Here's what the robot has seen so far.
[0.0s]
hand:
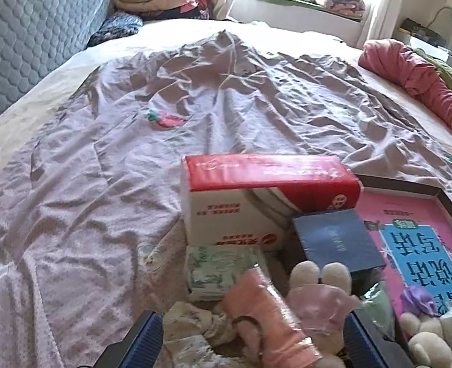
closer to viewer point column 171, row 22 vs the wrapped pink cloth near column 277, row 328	the wrapped pink cloth near column 277, row 328
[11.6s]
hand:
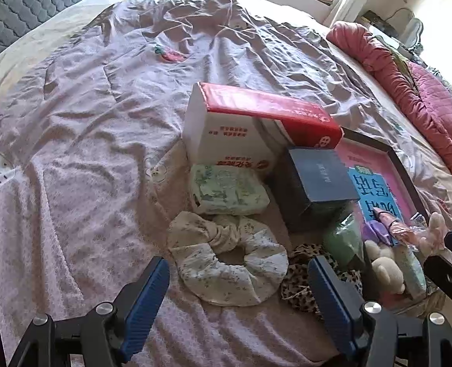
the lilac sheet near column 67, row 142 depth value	23 cm
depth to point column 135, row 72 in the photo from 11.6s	35 cm
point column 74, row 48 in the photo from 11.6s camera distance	34 cm
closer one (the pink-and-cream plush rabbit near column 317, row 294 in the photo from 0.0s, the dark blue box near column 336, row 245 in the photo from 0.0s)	the pink-and-cream plush rabbit
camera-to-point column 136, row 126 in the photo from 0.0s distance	46 cm
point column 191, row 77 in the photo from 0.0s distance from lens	63 cm
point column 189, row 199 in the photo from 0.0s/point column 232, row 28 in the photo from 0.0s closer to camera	point column 189, row 199 in the photo from 0.0s
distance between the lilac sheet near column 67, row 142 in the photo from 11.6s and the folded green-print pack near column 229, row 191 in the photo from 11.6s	19 cm
